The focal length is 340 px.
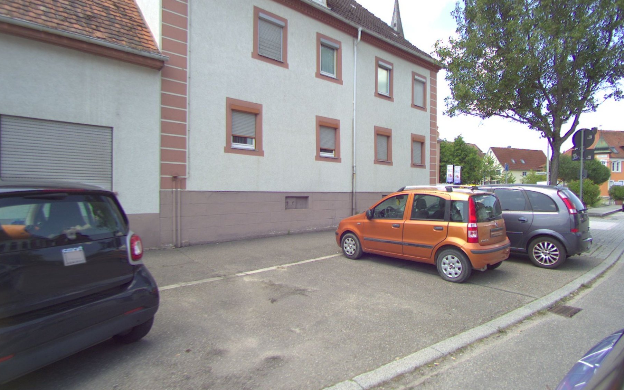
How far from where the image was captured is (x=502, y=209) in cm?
613

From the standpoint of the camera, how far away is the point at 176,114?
8.36 meters

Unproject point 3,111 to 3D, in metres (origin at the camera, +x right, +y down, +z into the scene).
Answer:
(-5.61, -1.46, 6.25)

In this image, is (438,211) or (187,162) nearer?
(438,211)

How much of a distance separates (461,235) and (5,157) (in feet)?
26.9

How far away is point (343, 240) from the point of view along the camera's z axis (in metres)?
7.57

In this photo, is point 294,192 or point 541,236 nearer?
point 541,236

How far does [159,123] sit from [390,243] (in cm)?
591

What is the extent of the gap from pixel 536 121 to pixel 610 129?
75.7 metres

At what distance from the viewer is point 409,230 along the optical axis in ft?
20.5

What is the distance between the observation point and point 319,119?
37.7 ft

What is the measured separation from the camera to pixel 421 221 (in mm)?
6132

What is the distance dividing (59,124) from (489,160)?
8591 cm

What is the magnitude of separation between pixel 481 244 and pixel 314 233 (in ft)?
19.3

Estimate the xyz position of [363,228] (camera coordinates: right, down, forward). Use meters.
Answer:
(1.07, 0.67, 7.11)

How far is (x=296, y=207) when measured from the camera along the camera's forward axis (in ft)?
36.0

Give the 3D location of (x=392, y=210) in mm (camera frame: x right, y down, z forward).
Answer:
(1715, 317, 7307)

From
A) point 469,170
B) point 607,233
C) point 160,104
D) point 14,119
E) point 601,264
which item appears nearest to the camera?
point 14,119

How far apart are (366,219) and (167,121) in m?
5.19

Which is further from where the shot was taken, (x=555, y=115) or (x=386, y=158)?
(x=386, y=158)

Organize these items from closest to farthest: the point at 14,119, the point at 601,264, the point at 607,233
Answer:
the point at 14,119 → the point at 601,264 → the point at 607,233

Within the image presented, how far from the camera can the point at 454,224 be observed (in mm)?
5679

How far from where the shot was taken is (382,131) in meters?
13.7
